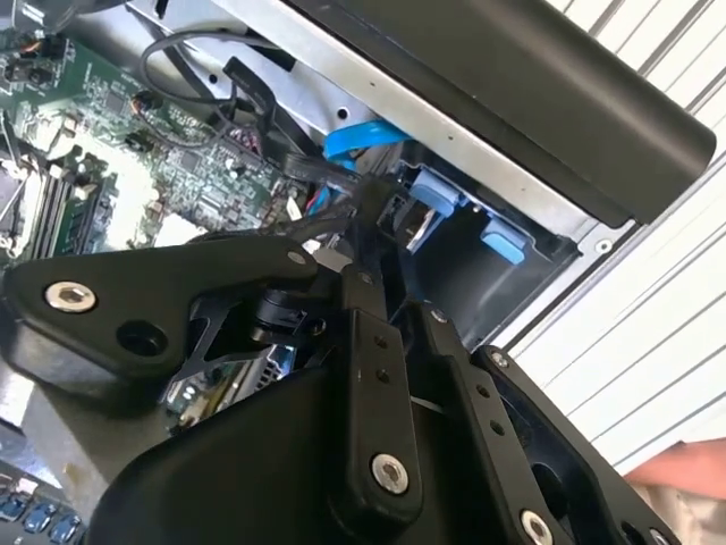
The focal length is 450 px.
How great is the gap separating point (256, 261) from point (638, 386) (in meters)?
0.381

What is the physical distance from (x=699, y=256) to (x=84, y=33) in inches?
17.34

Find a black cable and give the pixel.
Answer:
(323, 170)

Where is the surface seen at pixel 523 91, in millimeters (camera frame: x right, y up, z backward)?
(46, 51, -126)

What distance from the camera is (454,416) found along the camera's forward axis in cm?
8.9

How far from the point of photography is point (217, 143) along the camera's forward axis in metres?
0.300

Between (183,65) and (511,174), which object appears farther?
(183,65)

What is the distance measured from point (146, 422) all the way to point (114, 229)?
0.323 m

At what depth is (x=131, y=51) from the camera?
0.292m

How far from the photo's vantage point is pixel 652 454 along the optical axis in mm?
409

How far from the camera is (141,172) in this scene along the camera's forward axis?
1.046 ft

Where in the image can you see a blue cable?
[357, 139]

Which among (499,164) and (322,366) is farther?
(499,164)

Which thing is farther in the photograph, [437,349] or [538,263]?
[538,263]

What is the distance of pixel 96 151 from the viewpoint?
1.037 feet

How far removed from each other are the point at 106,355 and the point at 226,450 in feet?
0.072

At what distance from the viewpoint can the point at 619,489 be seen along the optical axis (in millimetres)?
87

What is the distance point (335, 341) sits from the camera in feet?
0.319

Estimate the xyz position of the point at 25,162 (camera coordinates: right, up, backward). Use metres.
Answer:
(-0.246, 0.079, -0.326)
